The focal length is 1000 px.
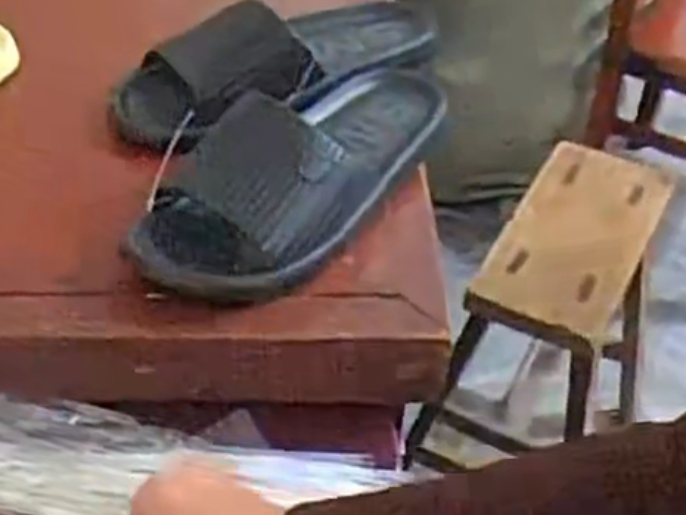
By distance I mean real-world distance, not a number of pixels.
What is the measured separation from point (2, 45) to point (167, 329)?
0.338 metres

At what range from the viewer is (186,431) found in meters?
0.637

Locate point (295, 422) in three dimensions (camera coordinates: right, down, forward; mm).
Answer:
(-30, 105, 642)

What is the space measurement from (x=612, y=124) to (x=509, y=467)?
164.4 centimetres

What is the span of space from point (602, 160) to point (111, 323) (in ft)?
2.919

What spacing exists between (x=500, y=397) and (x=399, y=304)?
0.956 meters

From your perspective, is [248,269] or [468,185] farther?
[468,185]

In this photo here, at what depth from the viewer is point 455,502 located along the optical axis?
42.4 centimetres

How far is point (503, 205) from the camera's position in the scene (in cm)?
203.6

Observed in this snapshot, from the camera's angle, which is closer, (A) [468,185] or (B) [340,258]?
(B) [340,258]

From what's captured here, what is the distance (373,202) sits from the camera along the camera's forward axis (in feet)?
2.190

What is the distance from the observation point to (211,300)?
621mm

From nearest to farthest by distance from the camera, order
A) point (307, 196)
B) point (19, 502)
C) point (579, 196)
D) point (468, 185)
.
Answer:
point (19, 502), point (307, 196), point (579, 196), point (468, 185)

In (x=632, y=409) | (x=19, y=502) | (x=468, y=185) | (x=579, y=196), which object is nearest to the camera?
(x=19, y=502)

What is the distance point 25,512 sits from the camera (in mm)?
582

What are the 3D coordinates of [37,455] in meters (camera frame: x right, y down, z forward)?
(-0.184, 0.119, 0.601)

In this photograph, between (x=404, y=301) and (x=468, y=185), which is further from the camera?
(x=468, y=185)

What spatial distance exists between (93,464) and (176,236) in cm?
14.7

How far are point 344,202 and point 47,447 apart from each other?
242 mm

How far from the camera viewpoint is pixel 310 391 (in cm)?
62.9

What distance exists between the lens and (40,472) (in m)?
0.592

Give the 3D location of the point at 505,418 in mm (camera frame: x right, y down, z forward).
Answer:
(250, 249, 1583)

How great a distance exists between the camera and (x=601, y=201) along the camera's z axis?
128.8 centimetres
